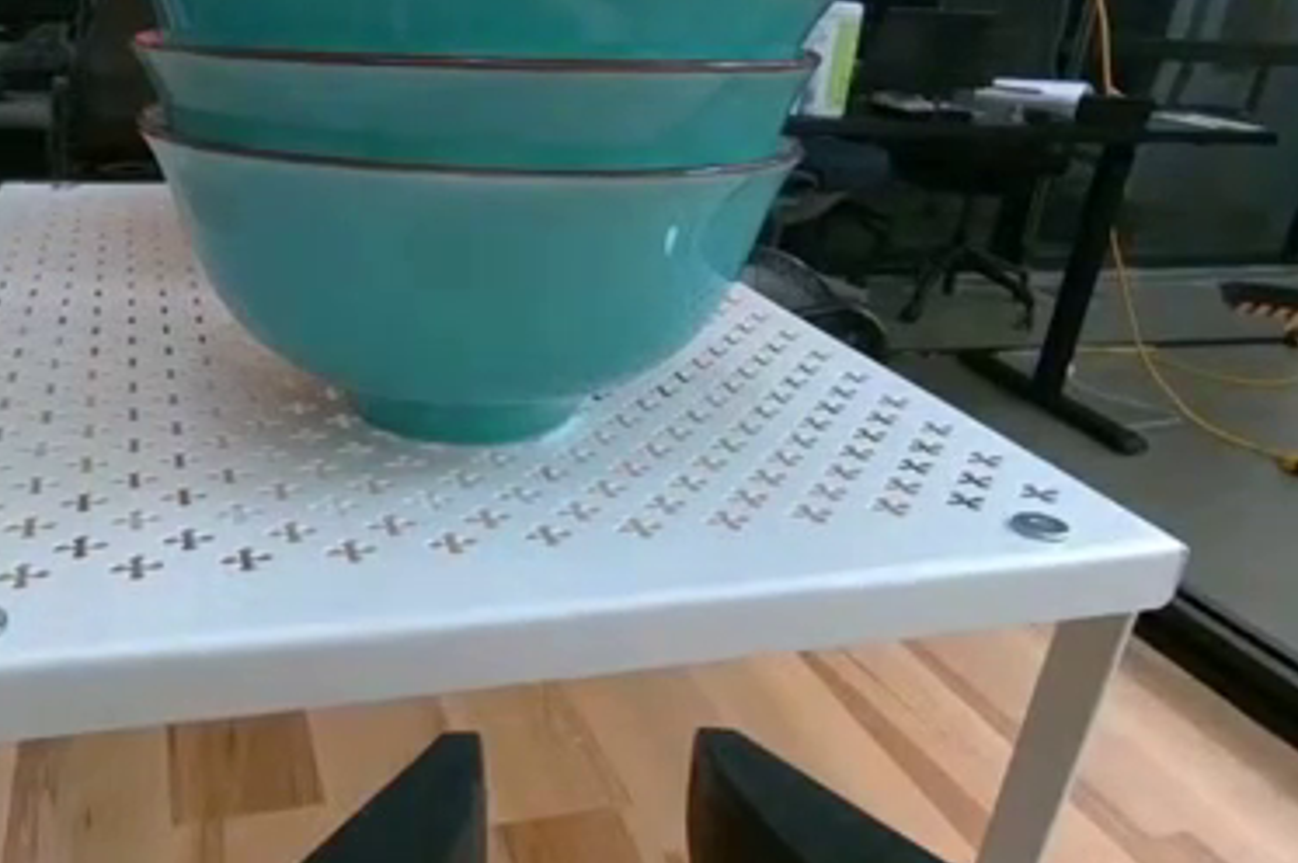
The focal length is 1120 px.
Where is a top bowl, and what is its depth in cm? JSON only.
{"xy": [405, 5], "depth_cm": 15.2}
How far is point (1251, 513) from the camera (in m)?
2.622
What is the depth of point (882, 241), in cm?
351.0
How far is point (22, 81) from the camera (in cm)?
107.6
